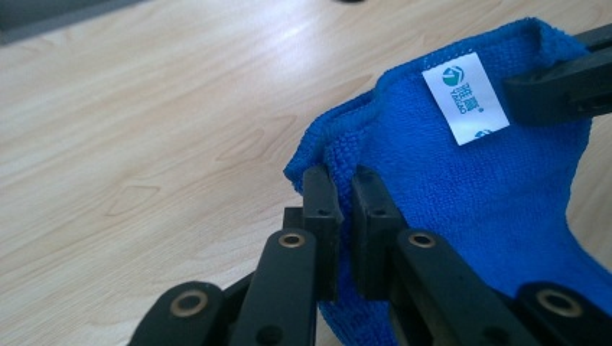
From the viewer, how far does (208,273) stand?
16.3 cm

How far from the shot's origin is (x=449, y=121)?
0.12 m

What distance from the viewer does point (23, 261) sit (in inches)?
6.40

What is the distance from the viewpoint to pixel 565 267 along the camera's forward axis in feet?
0.49

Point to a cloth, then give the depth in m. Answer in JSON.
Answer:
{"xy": [462, 195], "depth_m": 0.121}

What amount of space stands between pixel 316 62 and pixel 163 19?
0.463 feet

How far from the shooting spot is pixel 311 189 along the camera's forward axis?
89 mm

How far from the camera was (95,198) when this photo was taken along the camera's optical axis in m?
0.18

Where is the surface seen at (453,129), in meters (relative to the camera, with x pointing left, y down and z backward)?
(-0.058, -0.017, -0.122)

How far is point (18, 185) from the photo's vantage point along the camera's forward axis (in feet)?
0.61

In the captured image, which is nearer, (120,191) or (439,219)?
(439,219)

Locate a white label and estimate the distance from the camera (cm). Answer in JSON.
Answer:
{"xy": [462, 98], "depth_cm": 12.6}

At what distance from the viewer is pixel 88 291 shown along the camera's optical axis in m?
0.16

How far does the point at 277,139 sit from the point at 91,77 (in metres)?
0.15

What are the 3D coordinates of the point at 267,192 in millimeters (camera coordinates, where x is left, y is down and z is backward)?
(23, 12, -188)

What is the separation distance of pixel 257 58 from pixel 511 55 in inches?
7.10

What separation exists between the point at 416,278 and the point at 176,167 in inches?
6.71

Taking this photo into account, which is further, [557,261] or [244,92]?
[244,92]

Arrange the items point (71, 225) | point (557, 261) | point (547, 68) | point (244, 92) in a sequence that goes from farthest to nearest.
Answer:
1. point (244, 92)
2. point (71, 225)
3. point (557, 261)
4. point (547, 68)
